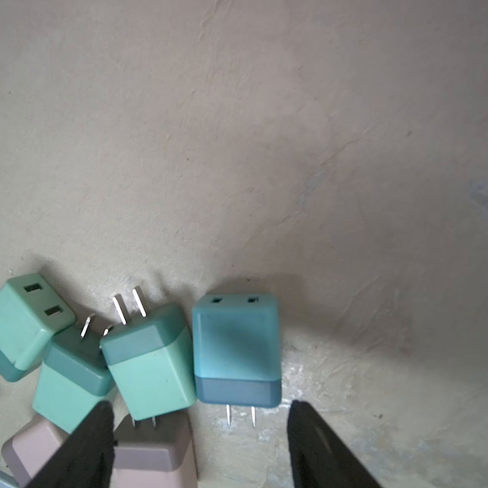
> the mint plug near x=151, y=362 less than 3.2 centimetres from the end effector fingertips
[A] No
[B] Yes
A
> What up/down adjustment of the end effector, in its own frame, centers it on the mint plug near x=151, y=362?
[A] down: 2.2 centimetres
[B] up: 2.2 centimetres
A
